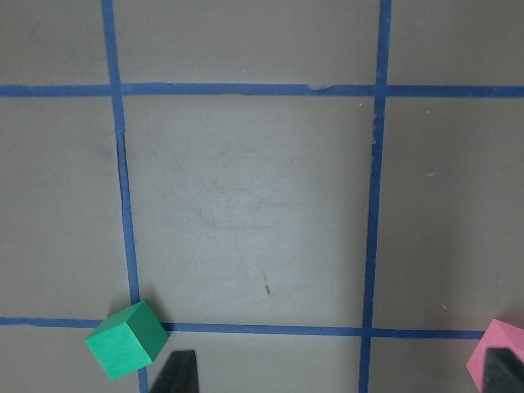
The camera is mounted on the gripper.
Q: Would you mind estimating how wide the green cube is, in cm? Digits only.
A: 6.8
